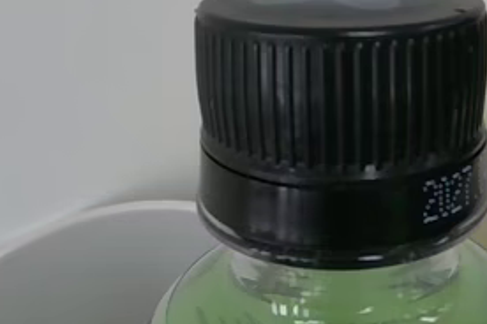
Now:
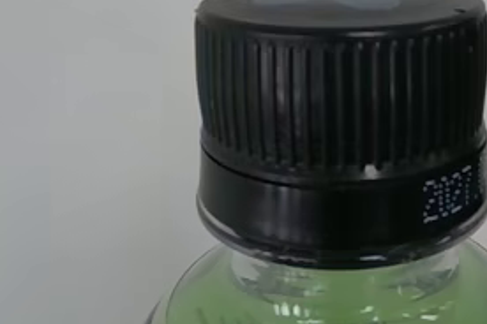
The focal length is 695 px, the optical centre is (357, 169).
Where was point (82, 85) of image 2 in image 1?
out of view
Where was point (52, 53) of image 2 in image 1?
out of view
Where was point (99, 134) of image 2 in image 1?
out of view
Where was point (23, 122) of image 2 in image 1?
out of view
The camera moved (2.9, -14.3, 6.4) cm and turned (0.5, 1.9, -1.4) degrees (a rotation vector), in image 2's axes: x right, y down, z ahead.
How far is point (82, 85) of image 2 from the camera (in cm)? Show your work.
Match in image 1: out of view, so can't triangulate
Estimated depth ≈ 22.5 cm
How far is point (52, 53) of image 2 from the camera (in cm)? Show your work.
Match in image 1: out of view, so can't triangulate
Estimated depth ≈ 21.6 cm
